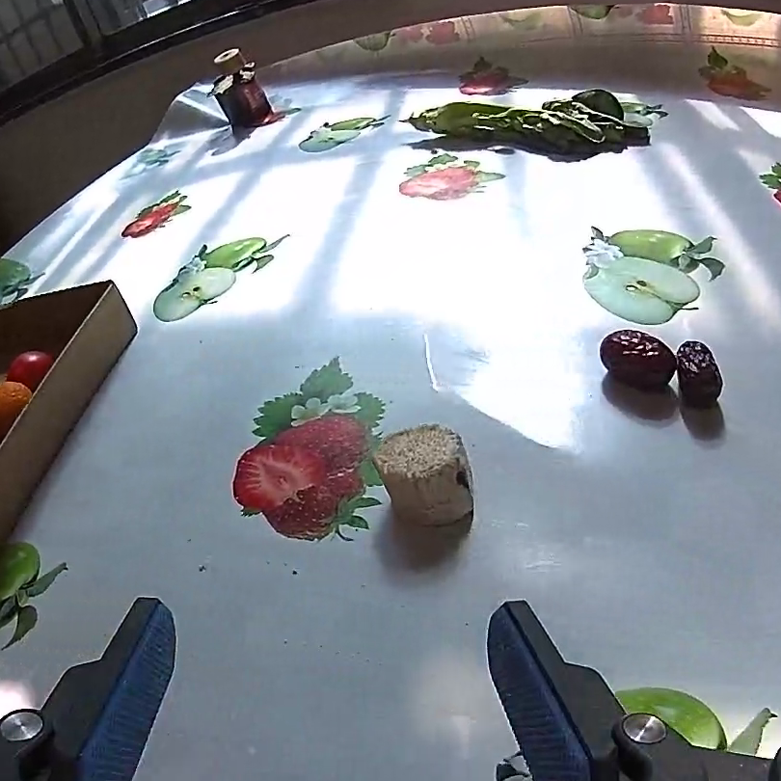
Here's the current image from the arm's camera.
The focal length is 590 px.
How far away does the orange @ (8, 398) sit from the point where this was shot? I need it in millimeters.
293 millimeters
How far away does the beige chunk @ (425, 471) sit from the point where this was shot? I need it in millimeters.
188 millimeters
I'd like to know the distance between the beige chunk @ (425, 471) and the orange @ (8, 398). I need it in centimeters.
23.6 centimeters
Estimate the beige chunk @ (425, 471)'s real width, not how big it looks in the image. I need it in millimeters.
28 millimeters
